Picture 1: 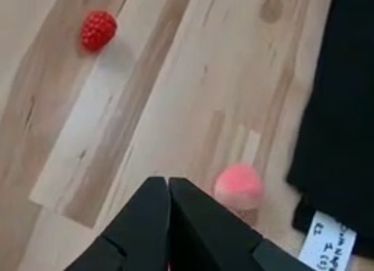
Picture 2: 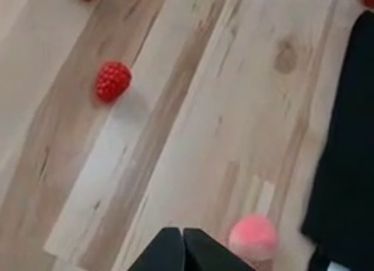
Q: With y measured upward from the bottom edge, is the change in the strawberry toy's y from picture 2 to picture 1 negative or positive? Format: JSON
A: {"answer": "positive"}
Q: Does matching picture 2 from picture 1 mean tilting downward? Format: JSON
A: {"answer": "no"}
